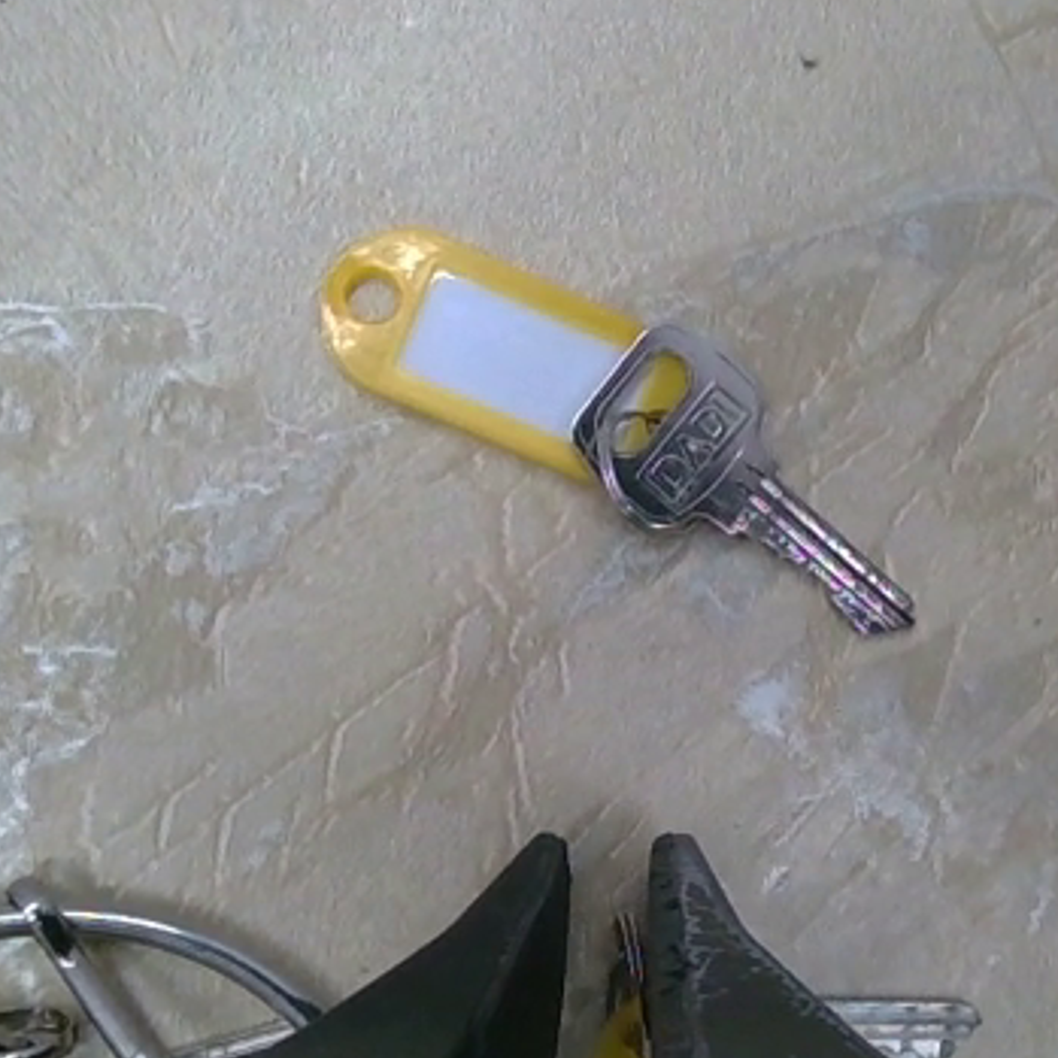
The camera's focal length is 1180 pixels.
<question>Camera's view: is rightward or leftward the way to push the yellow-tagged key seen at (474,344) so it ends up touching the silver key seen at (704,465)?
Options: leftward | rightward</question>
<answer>rightward</answer>
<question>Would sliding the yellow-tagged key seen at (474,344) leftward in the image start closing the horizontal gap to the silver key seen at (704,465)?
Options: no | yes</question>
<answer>no</answer>
